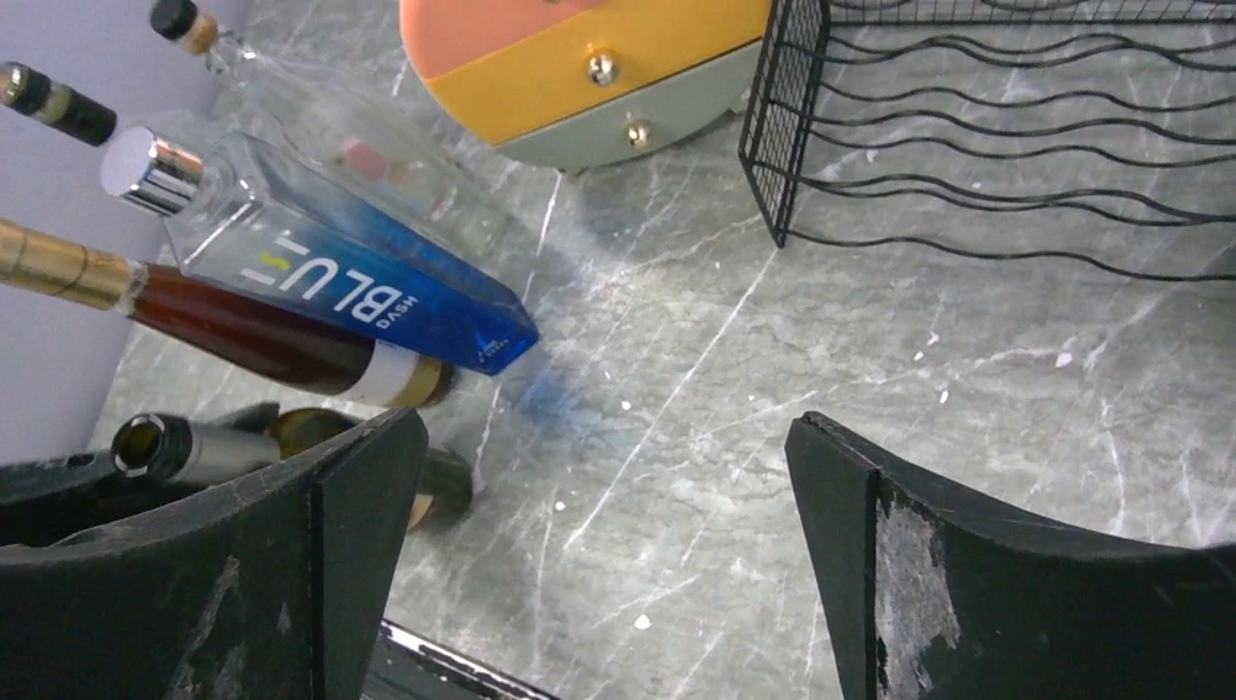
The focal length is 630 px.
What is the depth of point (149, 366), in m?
0.698
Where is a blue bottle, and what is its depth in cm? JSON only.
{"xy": [276, 234], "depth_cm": 30.5}
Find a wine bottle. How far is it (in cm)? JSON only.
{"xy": [284, 346], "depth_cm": 40.6}
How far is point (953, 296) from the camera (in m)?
0.435
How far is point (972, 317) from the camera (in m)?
0.428
